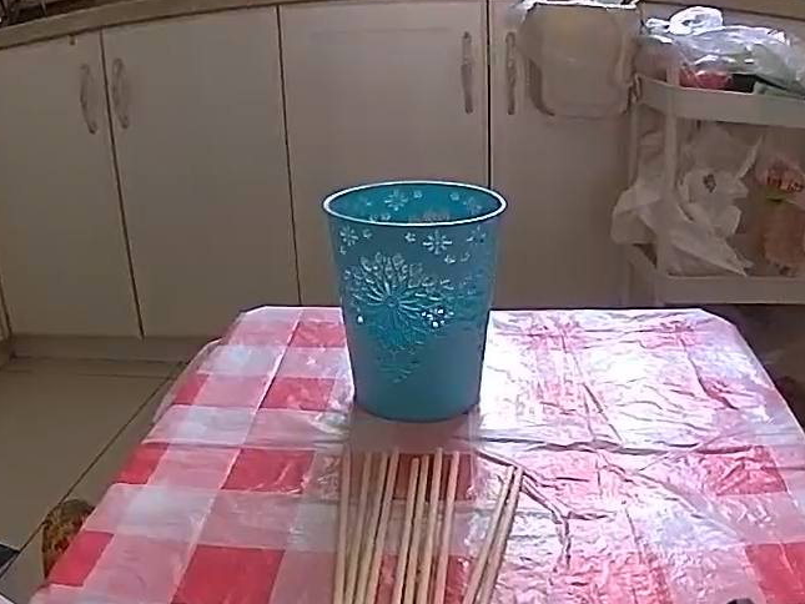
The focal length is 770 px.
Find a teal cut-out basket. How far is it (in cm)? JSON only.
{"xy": [411, 243], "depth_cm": 50.7}
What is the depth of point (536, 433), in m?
0.56
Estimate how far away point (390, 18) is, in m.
1.22
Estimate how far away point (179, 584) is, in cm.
42.0
